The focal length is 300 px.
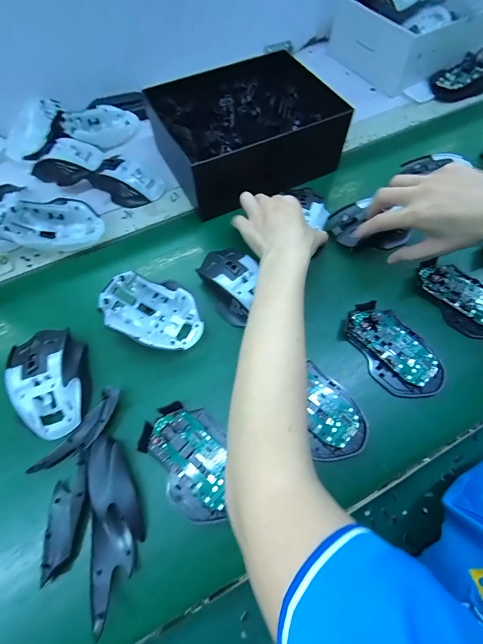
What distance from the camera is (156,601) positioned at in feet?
0.828

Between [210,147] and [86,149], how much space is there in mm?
182

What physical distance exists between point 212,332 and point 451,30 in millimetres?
617

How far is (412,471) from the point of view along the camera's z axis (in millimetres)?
293

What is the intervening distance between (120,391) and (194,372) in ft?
0.260

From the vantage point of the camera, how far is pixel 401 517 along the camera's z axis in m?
0.273

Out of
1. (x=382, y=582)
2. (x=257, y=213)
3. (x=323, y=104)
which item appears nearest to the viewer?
(x=382, y=582)

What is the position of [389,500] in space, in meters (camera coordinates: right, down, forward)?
(0.136, 0.164, 0.279)

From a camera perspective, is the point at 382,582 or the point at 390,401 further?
the point at 390,401

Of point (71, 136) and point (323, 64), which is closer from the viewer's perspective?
point (71, 136)

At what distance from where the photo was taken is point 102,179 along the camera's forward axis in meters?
0.428

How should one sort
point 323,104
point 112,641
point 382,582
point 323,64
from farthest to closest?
1. point 323,64
2. point 323,104
3. point 112,641
4. point 382,582

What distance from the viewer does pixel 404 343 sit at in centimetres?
33.6

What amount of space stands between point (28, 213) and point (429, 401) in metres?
0.524

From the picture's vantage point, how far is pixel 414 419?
1.028 ft

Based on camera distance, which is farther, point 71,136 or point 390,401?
point 71,136

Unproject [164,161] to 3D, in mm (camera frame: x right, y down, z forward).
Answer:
(-117, -243, 462)

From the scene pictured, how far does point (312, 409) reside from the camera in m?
0.305

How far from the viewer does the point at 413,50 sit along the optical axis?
0.502 meters

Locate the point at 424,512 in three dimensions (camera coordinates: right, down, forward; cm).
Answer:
(16.5, 17.2, 27.4)

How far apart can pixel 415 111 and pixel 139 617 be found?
76.0 cm

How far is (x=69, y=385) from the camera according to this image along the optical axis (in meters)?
0.300

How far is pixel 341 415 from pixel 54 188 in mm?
494
